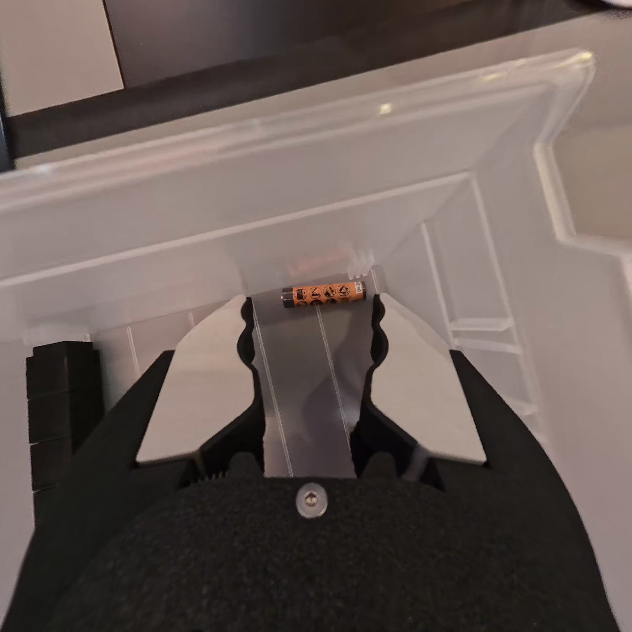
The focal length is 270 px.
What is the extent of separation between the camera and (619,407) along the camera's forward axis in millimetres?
51

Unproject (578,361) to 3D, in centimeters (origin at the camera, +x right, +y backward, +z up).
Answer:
(5.7, -5.7, -1.0)

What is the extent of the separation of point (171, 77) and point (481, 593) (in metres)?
0.236

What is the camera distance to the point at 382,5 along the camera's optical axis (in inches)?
6.01

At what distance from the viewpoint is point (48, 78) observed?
0.152 meters

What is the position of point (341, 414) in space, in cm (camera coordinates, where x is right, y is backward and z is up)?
(1.4, -14.5, -5.4)

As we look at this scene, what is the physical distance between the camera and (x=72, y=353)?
0.129 metres

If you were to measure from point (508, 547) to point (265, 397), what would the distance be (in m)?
0.118

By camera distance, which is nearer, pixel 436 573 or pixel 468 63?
pixel 436 573

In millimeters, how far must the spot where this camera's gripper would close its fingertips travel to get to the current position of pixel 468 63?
161

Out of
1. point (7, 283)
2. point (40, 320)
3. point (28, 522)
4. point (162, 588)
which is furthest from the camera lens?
point (28, 522)

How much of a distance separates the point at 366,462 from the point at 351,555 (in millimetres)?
111

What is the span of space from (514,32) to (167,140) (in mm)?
216

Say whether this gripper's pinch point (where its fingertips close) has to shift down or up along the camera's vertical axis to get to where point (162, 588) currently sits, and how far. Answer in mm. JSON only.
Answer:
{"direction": "down", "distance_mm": 50}

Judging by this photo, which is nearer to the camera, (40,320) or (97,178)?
(97,178)

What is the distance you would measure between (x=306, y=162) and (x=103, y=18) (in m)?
0.208

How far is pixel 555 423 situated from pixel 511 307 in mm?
31

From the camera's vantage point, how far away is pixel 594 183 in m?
0.149

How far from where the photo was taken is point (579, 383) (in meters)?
0.058

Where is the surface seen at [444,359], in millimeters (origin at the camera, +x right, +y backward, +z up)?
(42, -86, -14)

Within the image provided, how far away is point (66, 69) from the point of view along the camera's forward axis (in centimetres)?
15.2

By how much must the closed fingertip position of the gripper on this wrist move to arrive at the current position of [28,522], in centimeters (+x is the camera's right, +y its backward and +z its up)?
(-15.4, 0.0, -12.2)

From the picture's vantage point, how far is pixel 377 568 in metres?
0.041

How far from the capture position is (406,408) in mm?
71

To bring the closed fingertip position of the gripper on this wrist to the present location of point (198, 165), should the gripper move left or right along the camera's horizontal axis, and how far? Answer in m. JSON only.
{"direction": "left", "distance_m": 0.021}

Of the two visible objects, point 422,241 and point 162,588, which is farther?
point 422,241

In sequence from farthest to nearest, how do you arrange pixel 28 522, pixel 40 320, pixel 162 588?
1. pixel 28 522
2. pixel 40 320
3. pixel 162 588
